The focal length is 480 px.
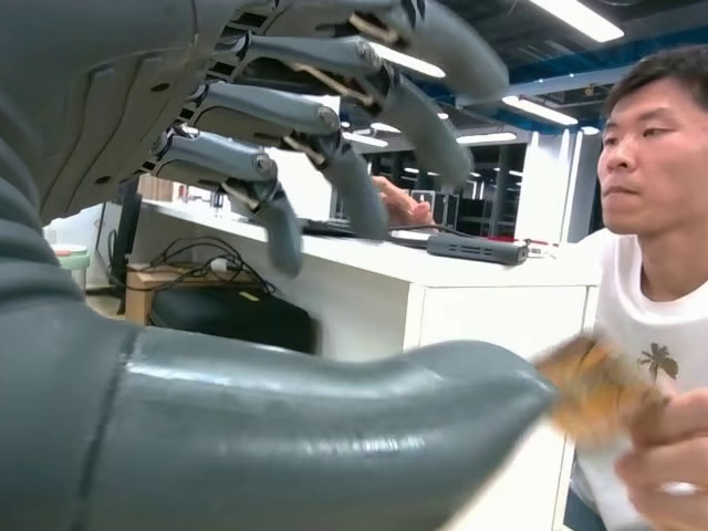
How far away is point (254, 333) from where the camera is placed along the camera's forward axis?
0.716 meters

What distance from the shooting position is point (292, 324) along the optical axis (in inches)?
29.57

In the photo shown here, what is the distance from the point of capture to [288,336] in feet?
2.436

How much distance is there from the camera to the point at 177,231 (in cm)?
103.6

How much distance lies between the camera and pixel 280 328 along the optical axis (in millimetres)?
738

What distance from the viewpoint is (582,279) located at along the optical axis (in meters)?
0.388

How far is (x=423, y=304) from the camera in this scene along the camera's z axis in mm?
306
